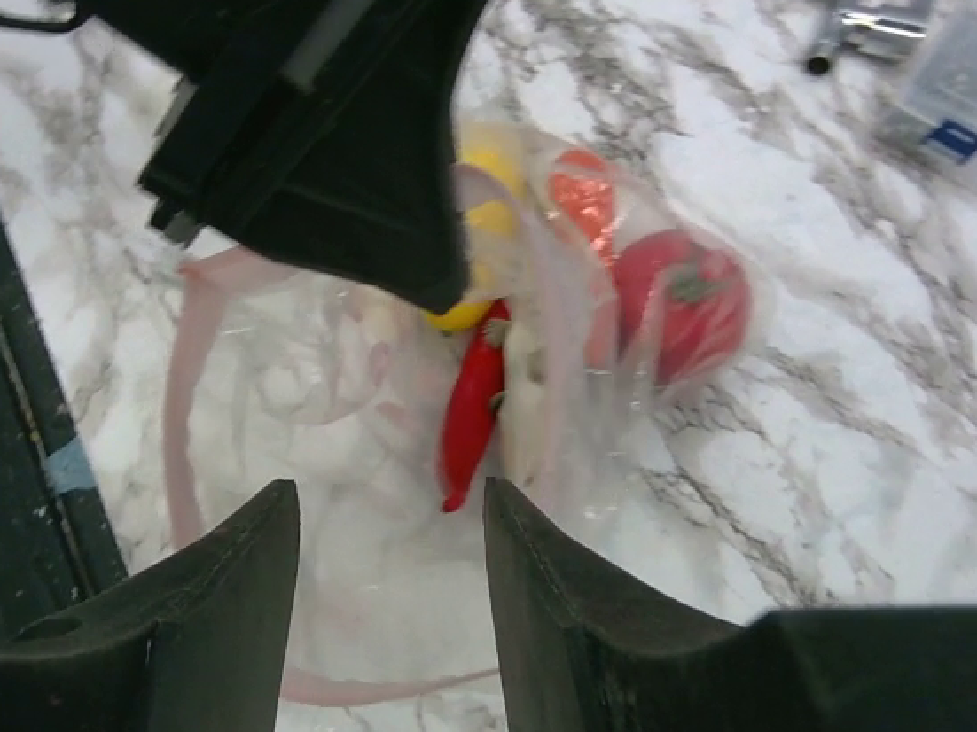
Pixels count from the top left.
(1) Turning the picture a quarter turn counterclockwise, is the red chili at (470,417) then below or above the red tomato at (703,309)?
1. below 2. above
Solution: 1
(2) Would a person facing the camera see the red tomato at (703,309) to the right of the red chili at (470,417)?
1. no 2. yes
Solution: 1
